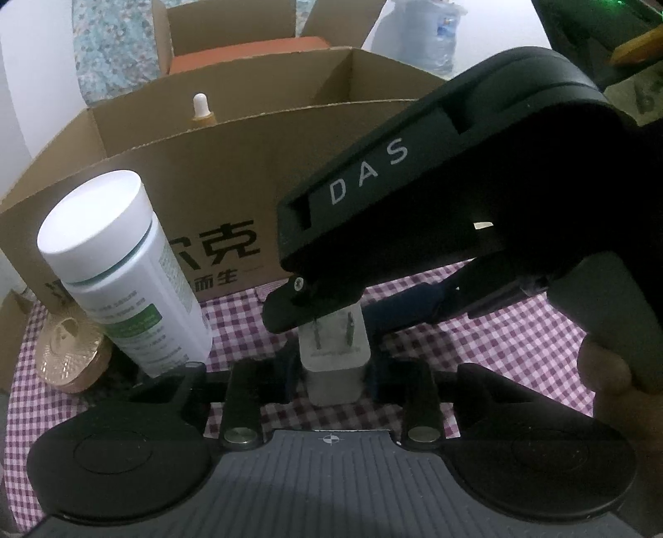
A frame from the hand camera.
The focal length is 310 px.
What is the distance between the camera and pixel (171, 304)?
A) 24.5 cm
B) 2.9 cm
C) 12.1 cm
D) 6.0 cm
C
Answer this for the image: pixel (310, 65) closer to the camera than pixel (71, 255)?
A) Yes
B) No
B
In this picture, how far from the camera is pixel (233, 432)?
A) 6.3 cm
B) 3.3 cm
A
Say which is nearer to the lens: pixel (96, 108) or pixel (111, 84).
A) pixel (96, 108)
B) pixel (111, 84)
A
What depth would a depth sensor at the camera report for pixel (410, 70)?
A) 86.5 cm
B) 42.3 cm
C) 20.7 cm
C
